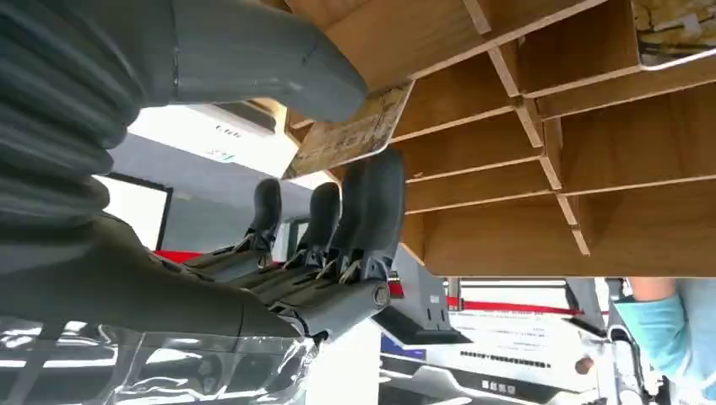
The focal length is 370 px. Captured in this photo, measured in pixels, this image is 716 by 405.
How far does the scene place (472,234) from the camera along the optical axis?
22.5 cm

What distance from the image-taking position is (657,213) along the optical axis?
16.9 centimetres

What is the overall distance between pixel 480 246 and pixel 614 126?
97 mm

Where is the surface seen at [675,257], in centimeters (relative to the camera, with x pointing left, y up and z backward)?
(-14.1, -2.3, -16.1)

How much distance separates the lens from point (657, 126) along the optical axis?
13.8 cm

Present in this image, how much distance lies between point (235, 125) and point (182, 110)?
3.9 cm

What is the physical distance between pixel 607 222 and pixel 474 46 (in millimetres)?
124

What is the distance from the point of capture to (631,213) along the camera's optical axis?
0.574ft

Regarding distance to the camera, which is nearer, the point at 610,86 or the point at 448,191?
the point at 610,86

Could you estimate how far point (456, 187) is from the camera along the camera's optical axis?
0.184 m

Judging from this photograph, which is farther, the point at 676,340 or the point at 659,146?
the point at 676,340

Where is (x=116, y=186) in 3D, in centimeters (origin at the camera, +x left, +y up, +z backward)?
(172.2, 13.1, -258.3)

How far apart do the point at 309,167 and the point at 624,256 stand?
0.505 ft

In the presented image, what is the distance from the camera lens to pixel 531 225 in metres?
0.204

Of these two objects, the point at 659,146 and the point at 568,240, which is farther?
the point at 568,240

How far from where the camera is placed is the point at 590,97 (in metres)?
0.127

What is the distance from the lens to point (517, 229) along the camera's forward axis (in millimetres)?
208

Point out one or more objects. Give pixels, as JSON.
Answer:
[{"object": "thin patterned card", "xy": [351, 135]}]
